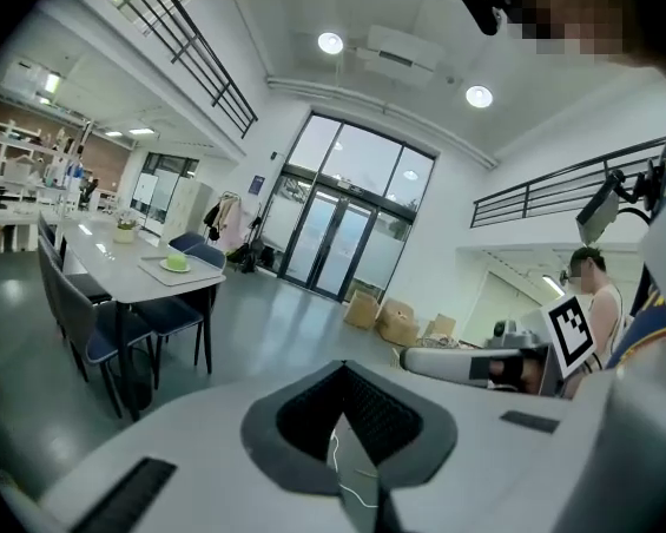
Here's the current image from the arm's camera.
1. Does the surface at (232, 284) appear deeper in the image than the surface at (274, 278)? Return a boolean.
False
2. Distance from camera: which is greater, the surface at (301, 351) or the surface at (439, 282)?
surface at (439, 282)
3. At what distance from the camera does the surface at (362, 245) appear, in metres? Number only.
4.25
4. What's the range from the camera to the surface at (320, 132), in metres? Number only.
4.19
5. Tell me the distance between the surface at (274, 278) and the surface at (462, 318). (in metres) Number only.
4.94
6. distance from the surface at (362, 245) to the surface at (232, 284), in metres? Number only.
2.91
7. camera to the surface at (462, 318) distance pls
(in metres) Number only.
3.90
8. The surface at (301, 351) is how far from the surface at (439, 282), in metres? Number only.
3.60
